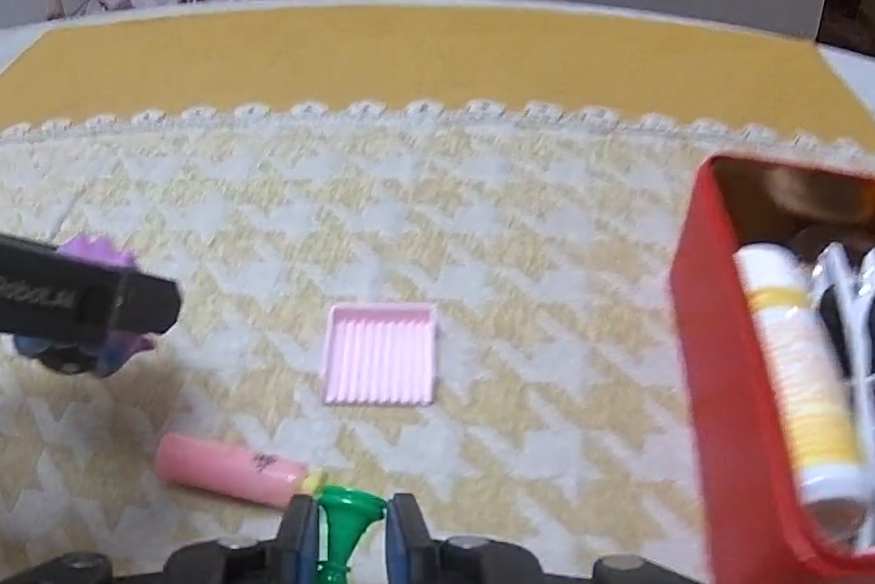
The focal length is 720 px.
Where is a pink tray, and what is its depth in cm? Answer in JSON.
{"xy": [378, 359], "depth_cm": 28.0}
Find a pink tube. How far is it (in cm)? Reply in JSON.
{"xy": [234, 471], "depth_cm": 23.5}
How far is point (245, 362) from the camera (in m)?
0.288
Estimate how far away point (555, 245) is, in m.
0.321
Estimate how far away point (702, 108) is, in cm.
39.9
